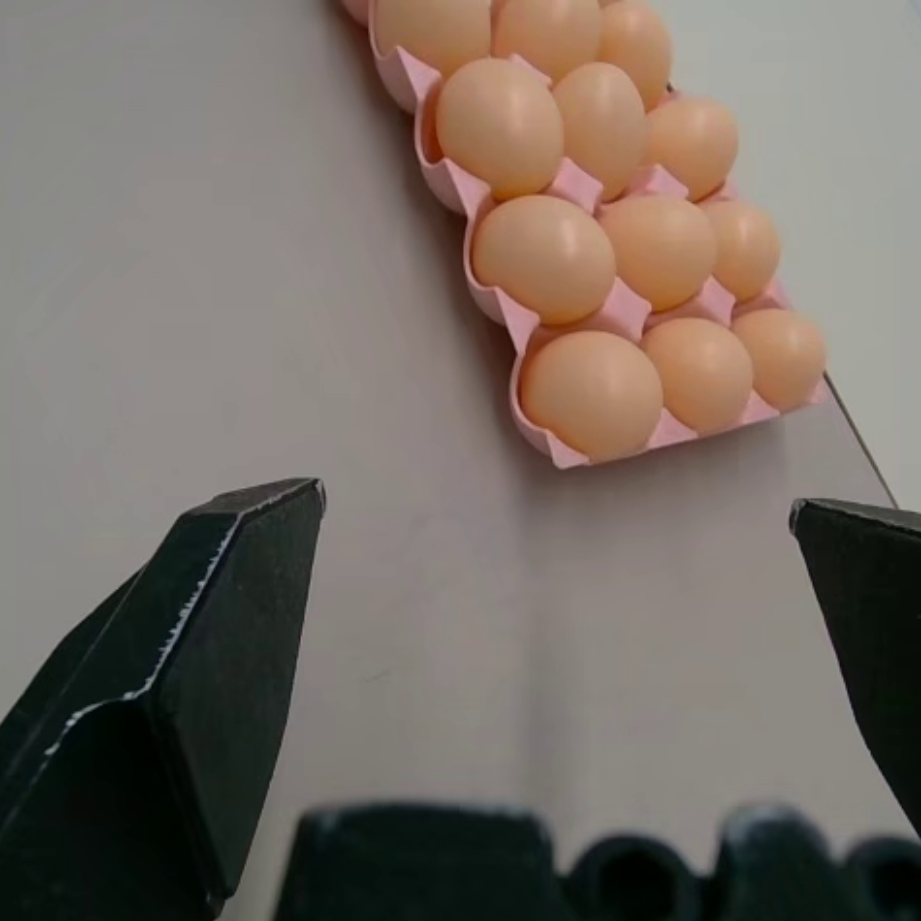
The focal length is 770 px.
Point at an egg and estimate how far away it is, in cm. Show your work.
Pixel: (596, 95)
Edges: (590, 62), (618, 195)
Apparent size = sqrt((618 - 590)**2 + (195 - 62)**2) = 136 px
Real size ~ 4.6 cm
Distance = focal length * real size / apparent size = 770 * 4.6 / 136 = 26.0 cm
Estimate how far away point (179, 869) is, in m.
0.065
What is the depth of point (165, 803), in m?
0.061
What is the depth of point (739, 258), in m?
0.278
